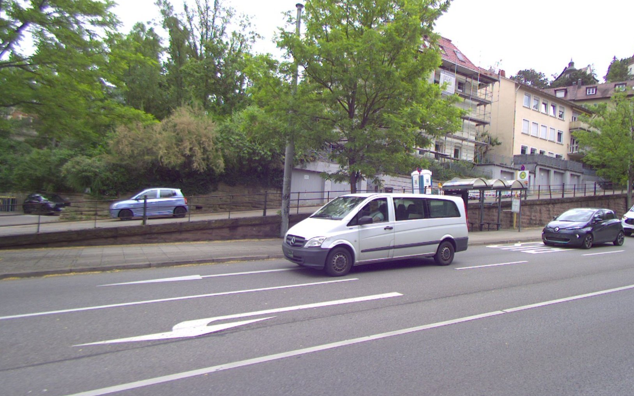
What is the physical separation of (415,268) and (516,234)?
33.8ft

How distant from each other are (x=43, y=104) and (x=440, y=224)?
10.6 metres

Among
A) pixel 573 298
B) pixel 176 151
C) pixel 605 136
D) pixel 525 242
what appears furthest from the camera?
pixel 605 136

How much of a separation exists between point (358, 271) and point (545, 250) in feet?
25.9

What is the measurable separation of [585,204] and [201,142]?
27.3 m

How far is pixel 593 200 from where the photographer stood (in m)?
28.0

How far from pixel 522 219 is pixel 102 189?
81.5 ft

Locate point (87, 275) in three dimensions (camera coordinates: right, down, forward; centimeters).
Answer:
(-479, 157, 827)

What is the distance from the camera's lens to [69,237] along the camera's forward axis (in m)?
12.6

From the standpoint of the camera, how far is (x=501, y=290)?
23.0ft

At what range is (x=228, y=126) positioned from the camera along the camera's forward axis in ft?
70.9

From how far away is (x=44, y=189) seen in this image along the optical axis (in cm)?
3508

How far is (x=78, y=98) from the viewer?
37.7ft

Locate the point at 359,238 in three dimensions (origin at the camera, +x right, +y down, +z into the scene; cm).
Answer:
(100, 91, 881)

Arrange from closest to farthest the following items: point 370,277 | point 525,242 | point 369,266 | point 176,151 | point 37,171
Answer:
1. point 370,277
2. point 369,266
3. point 525,242
4. point 176,151
5. point 37,171

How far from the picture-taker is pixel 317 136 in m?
14.4

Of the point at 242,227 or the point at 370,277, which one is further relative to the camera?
the point at 242,227

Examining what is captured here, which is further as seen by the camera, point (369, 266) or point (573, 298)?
point (369, 266)

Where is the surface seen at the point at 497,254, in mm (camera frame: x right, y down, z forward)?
(5706, 1709, 11735)

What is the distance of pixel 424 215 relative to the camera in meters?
9.86

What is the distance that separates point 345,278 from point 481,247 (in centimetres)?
762

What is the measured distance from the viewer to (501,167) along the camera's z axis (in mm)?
36854

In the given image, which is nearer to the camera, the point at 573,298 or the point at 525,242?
the point at 573,298
